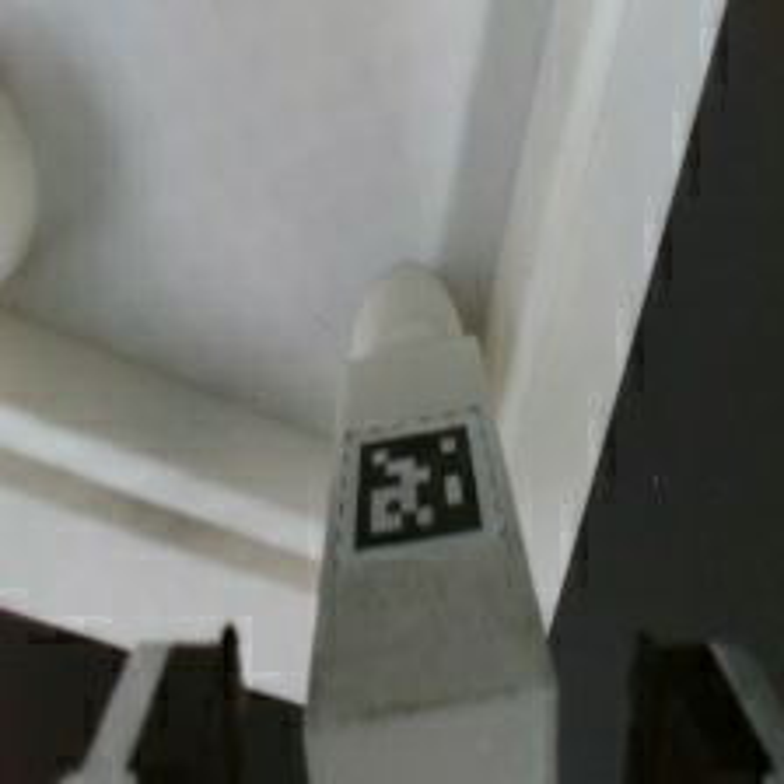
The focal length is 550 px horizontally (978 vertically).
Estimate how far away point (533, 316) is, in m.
0.127
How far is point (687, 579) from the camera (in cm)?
18.4
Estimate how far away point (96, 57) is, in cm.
13.1
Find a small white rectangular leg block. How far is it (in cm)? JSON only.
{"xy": [432, 656], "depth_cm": 7.0}
